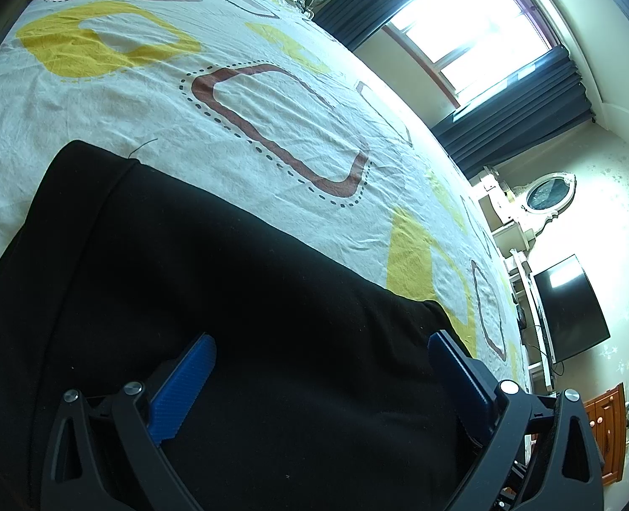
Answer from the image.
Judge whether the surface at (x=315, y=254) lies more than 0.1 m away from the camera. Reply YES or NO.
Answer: YES
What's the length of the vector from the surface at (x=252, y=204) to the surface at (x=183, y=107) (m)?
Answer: roughly 0.106 m
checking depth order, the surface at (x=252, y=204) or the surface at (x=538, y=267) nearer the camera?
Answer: the surface at (x=252, y=204)
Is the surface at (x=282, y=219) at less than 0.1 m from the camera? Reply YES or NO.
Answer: NO
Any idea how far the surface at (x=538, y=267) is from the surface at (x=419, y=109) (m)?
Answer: roughly 2.016 m
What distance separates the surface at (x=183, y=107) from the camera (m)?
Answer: roughly 0.164 m
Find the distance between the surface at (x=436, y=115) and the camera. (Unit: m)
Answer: roughly 2.305 m
